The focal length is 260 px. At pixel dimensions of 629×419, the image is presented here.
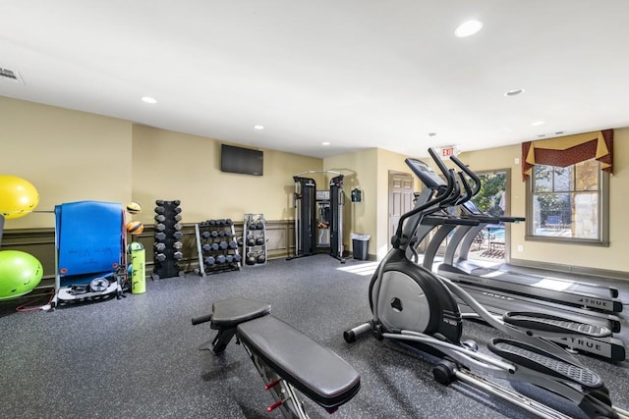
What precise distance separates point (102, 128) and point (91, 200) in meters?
1.16

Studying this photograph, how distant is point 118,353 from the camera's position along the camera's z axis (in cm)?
220

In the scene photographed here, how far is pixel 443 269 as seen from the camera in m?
3.99

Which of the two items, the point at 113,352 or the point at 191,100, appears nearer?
the point at 113,352

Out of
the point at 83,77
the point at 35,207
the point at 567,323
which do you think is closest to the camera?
the point at 567,323

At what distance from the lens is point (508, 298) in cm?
308

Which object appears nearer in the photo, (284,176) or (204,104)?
(204,104)

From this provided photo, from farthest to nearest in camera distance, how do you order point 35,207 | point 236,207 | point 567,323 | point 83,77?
1. point 236,207
2. point 35,207
3. point 83,77
4. point 567,323

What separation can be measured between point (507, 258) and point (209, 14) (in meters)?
6.90

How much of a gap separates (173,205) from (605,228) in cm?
774

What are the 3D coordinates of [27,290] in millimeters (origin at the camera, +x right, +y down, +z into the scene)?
(-3339, 948, 3039)

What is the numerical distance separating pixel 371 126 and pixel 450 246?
2.38 m

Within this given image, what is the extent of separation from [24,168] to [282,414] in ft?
15.2

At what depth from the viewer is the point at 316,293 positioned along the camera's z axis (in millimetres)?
3746

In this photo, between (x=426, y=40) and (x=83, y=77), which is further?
(x=83, y=77)

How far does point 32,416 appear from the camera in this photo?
1.52 meters

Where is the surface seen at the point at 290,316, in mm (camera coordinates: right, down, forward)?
(-272, 1212, 2959)

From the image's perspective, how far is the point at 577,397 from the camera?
1430mm

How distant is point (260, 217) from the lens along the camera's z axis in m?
5.84

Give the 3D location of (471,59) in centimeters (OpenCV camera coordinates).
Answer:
(153, -147, 255)

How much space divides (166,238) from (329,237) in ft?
12.2

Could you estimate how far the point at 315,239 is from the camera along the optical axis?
696 cm

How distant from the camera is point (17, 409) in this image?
1.58 metres
